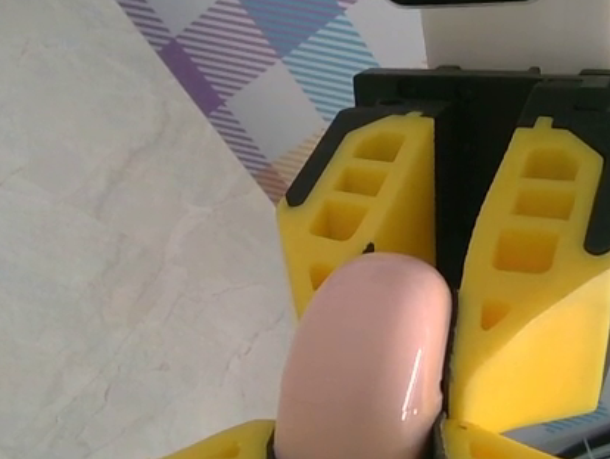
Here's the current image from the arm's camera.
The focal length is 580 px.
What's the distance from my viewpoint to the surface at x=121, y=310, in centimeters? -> 41.7 centimeters
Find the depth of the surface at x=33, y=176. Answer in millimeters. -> 412 millimeters
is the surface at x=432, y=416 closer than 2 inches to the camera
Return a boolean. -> False
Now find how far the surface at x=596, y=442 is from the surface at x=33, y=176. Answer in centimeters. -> 74.1 centimeters
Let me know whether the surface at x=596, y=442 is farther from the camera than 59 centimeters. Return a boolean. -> True
